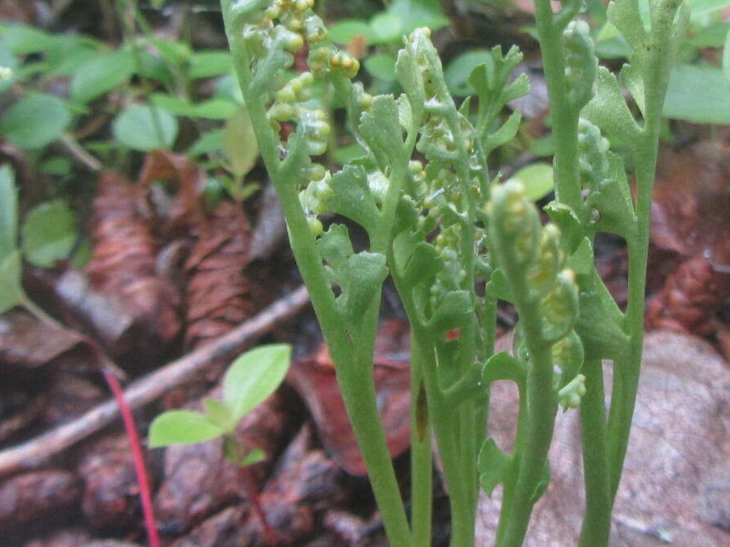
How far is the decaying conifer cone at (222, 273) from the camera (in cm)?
33.2
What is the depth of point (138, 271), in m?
0.332
